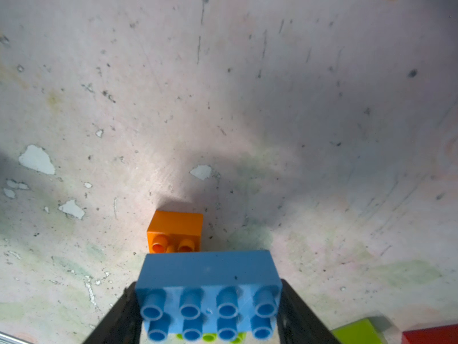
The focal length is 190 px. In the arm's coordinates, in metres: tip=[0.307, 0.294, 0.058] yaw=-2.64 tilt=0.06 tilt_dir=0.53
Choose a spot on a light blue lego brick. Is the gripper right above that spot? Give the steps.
Light blue lego brick: at (209, 274)
Where the gripper would land: (204, 288)
Gap right in the picture ≈ 0.002 m
Gap up in the picture ≈ 0.016 m
Picture right, in the arm's axes = (cos(yaw), sin(yaw)) = (cos(-2.64), sin(-2.64)) = (-0.877, -0.481)
Picture up, in the arm's axes = (-sin(yaw), cos(yaw)) = (0.481, -0.877)
Move = gap right × picture right + gap up × picture up = 0.002 × (-0.877, -0.481) + 0.016 × (0.481, -0.877) = (0.006, -0.015) m
Target = tip + move = (0.307, 0.294) + (0.006, -0.015) = (0.313, 0.279) m
Distance to move = √(0.006² + (-0.015)²) = 0.016 m
Lined up (within 0.02 m)? 0.016 < 0.02, so yes
